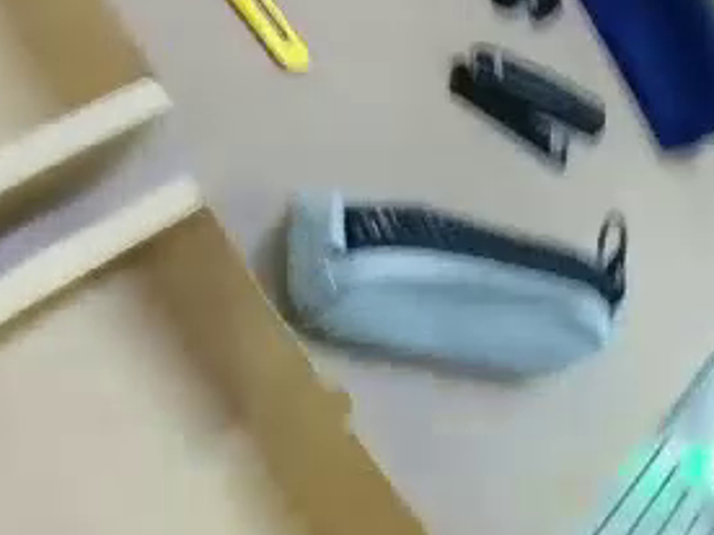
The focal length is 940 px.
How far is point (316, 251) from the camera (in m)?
0.490
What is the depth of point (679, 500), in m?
0.953
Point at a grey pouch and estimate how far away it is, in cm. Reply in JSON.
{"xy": [446, 280], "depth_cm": 50.5}
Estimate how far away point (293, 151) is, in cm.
55.4
